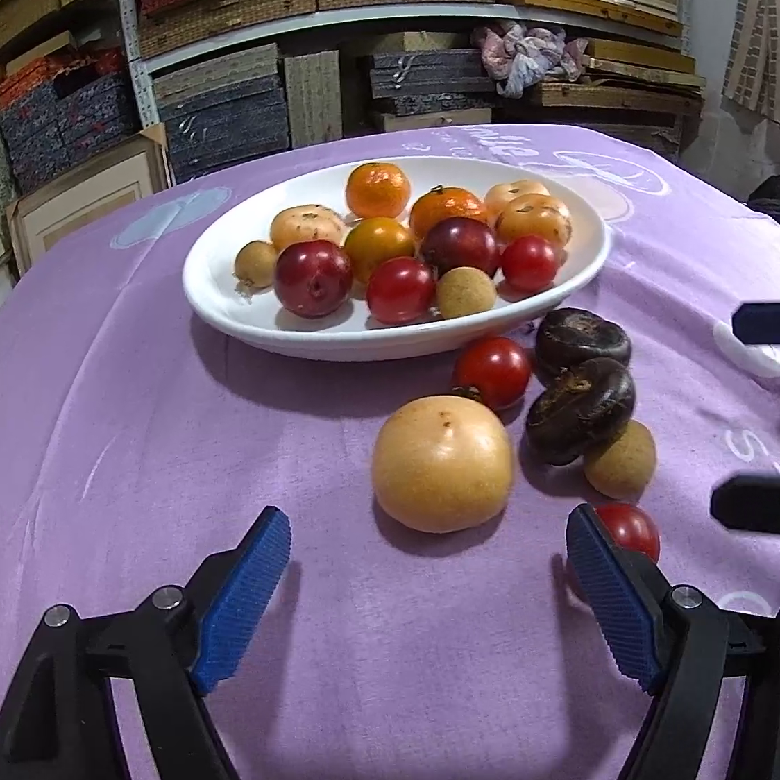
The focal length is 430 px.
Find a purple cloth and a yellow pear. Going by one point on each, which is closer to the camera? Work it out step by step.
Purple cloth: at (150, 452), depth ~ 16.7 cm
Yellow pear: at (441, 463), depth ~ 11.9 cm
Comparison: 11.9 < 16.7
Closer to the camera: yellow pear
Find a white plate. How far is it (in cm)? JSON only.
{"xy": [220, 286], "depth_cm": 22.5}
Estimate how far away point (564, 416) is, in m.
0.134
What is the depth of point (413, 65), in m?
1.006
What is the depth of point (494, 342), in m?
0.163
